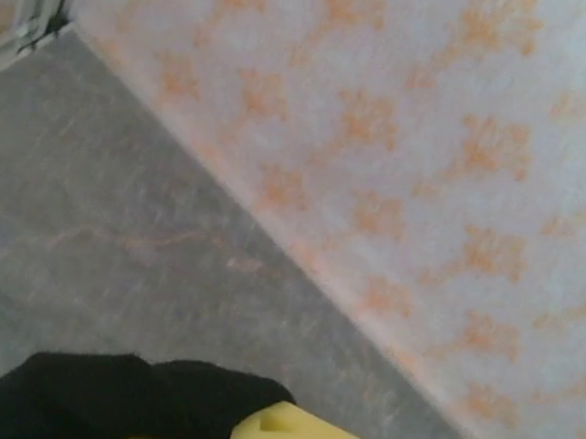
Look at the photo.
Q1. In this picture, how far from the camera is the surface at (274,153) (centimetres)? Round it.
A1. 54

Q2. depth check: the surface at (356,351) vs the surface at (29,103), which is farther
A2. surface at (356,351)

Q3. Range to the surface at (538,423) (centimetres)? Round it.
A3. 57

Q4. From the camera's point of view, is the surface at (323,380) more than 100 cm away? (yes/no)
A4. no

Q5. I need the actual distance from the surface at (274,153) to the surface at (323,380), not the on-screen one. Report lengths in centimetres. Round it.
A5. 21

